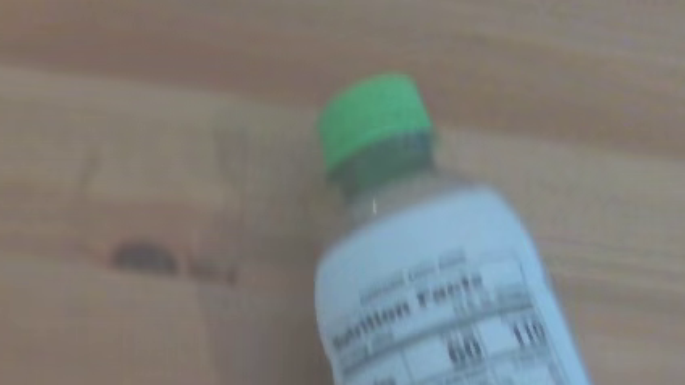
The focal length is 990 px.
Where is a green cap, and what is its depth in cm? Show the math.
Pixel: (383, 105)
Endpoints: (320, 135), (419, 97)
Span in the image = √((419 − 320)² + (135 − 97)²) = 106 px
True span ≈ 2.8 cm
Depth = focal length × true span ÷ span in the image = 990 × 2.8 ÷ 106 = 26.2 cm
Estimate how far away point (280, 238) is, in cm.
29.9
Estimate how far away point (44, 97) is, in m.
0.302
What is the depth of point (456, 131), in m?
0.319
